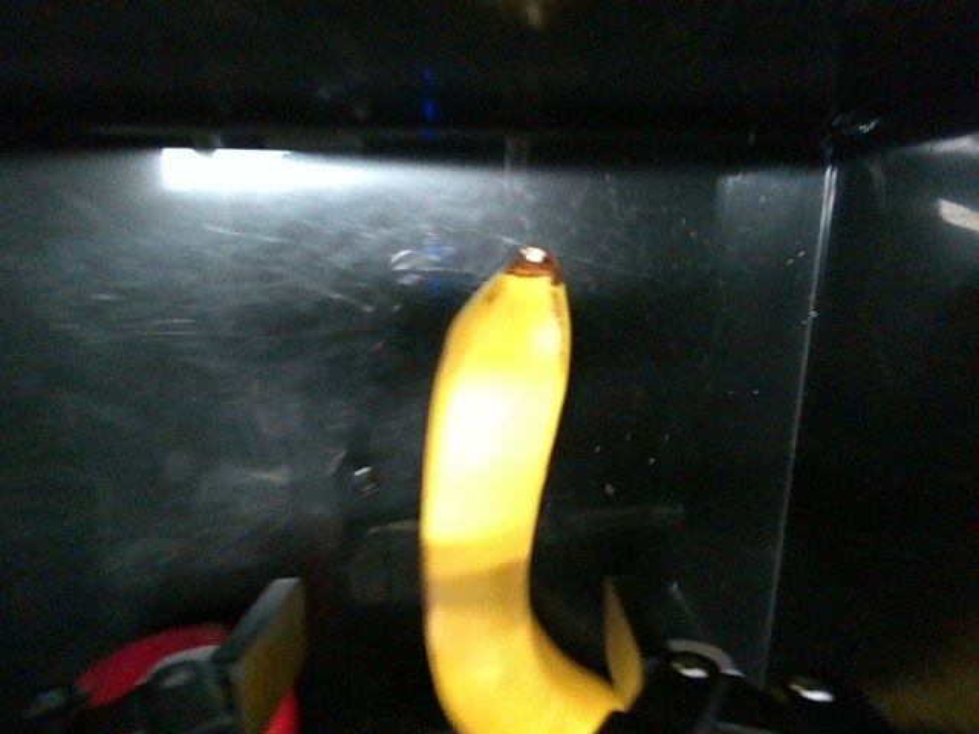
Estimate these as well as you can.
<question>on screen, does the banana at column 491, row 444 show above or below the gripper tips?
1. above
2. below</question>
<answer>1</answer>
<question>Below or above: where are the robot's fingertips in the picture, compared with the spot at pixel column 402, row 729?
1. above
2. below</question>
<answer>1</answer>
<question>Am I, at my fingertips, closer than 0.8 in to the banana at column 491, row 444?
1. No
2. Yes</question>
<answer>1</answer>
